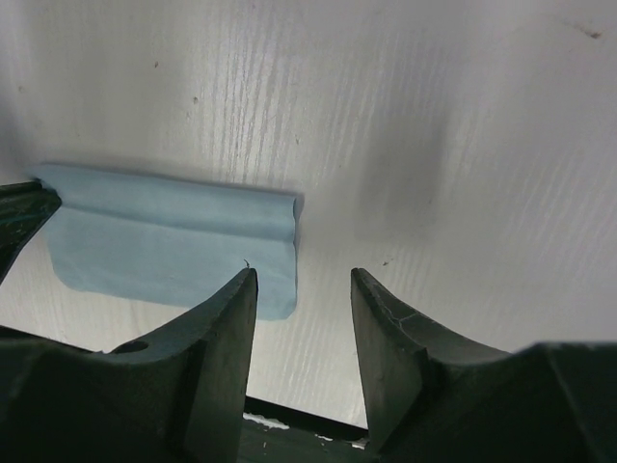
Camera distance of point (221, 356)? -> 8.2 centimetres or so.
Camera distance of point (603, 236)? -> 14.6 centimetres or so.
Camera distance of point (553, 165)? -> 14.0 centimetres or so.
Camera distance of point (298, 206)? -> 16.6 centimetres or so.
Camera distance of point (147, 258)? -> 19.4 centimetres or so.
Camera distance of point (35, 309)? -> 22.6 centimetres or so.
